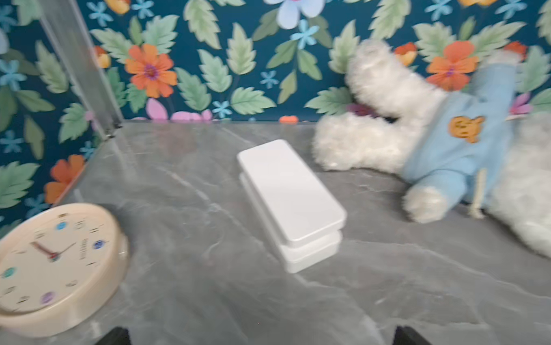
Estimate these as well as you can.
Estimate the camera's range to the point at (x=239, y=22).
Its depth is about 17.1 in.
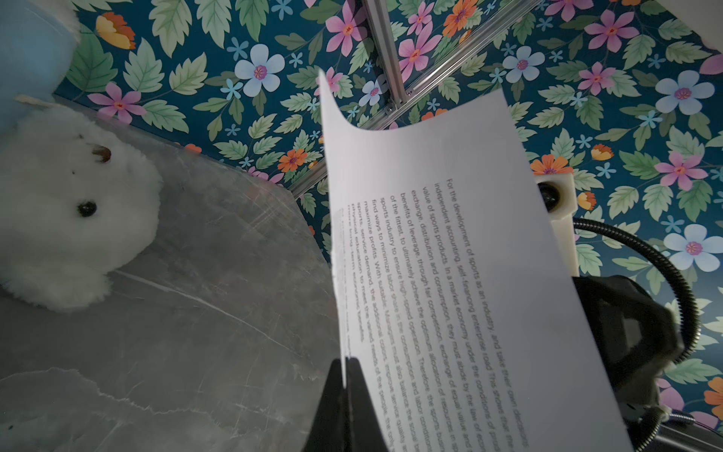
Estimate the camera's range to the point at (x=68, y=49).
Its depth is about 8.2 in.
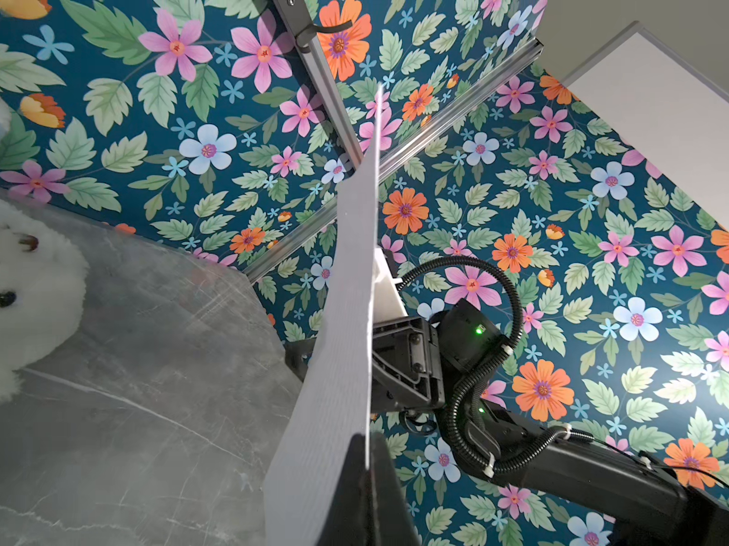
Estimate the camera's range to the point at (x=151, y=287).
Its depth is about 18.7 in.
